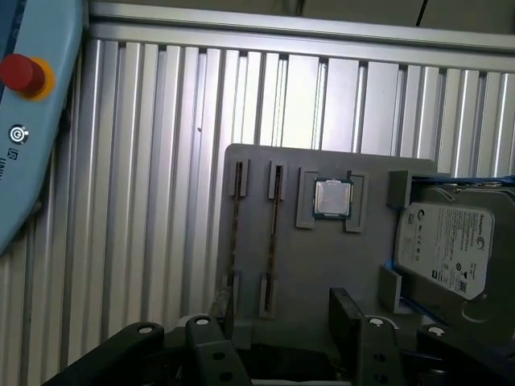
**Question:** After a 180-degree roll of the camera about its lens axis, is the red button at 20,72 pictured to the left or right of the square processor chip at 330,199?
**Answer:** Right

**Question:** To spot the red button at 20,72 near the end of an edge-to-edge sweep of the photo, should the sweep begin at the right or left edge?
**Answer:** Right

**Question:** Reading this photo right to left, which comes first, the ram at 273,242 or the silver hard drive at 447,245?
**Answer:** The silver hard drive

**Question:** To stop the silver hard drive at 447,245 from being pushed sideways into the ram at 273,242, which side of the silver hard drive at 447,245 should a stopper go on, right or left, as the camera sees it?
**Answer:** Left

